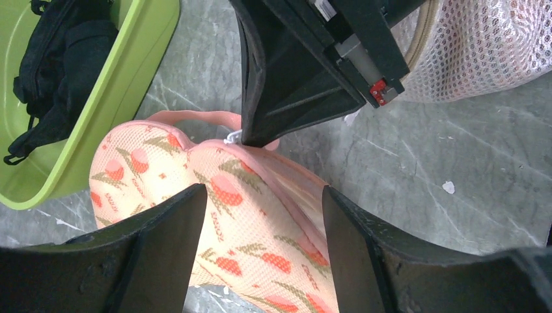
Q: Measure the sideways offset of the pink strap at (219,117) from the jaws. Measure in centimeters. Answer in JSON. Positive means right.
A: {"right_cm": -5.8}
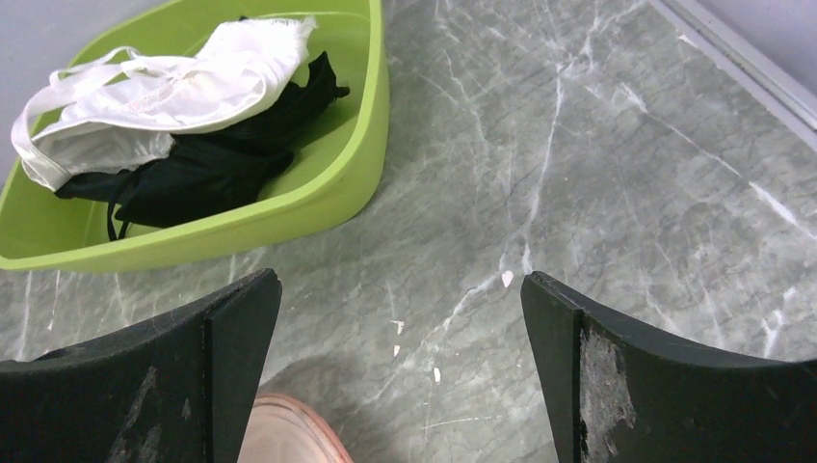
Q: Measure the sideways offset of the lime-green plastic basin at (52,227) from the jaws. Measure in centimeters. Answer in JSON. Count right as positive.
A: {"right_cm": -33.0}
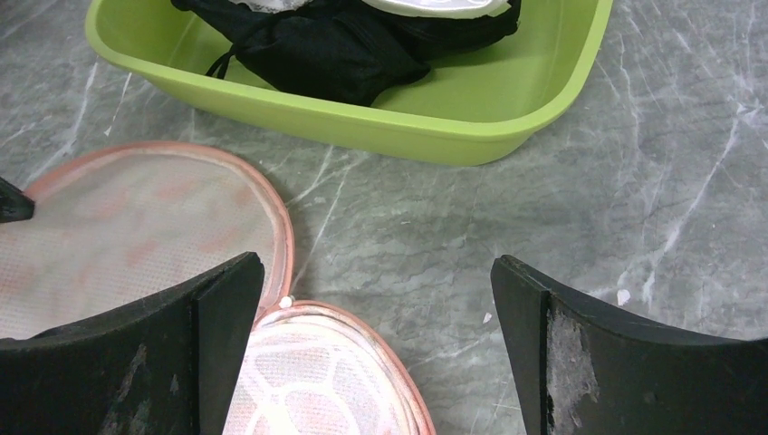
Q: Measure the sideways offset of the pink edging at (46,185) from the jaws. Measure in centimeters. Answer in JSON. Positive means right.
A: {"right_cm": -25.0}
